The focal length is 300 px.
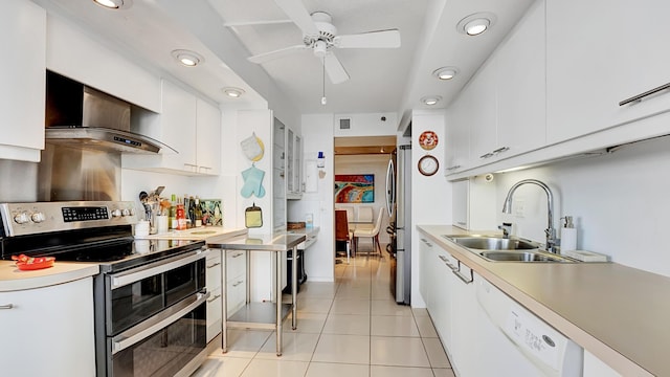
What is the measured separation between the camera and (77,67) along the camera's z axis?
5.32 feet

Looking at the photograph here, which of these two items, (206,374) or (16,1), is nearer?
(16,1)

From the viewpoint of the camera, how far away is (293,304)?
267 centimetres

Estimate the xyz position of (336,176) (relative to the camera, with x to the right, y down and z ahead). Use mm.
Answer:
(41, -318, 7812)

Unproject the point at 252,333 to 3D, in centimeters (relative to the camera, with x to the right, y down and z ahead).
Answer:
(-73, 130, 265)

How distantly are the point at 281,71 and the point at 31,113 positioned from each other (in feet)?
6.59

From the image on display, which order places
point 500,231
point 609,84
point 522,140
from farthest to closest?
point 500,231 > point 522,140 > point 609,84

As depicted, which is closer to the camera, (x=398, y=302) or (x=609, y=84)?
(x=609, y=84)

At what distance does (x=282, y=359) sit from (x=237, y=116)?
2.33 metres

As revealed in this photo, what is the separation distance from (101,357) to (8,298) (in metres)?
0.46

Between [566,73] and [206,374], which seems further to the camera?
[206,374]

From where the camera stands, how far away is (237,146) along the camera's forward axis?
313 cm

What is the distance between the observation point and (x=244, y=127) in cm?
314

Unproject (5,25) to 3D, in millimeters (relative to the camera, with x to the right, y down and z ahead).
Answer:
(-1412, -698, 1271)

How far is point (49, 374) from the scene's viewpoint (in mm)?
1166

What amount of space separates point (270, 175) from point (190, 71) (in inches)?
48.0

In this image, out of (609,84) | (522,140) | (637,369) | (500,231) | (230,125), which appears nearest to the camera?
(637,369)

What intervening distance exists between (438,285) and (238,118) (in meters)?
2.50

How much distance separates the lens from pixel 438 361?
218 centimetres

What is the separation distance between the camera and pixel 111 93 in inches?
72.3

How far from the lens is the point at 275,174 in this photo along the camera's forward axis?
3.44 meters

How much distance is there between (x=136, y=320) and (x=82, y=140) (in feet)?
3.50

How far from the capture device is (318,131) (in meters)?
4.44
